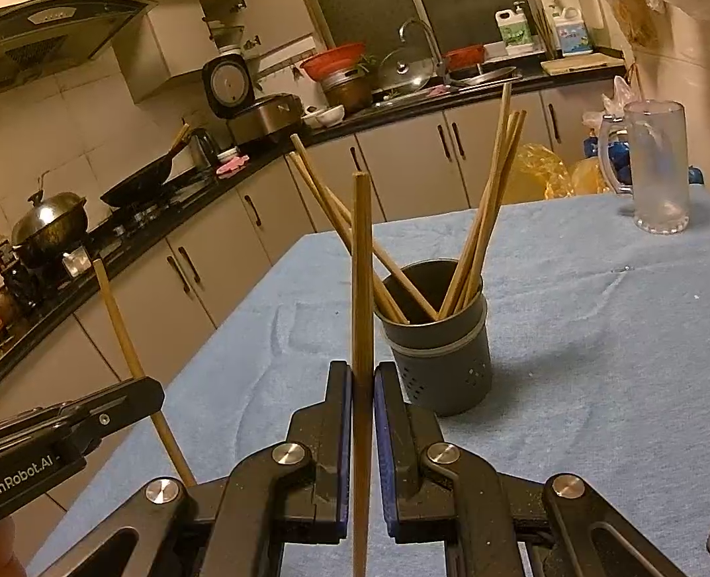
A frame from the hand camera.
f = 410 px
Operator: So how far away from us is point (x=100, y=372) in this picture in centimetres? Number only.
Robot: 89.3
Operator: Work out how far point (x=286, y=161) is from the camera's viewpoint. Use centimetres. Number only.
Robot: 168.1
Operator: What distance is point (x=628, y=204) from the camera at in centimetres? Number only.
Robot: 46.2
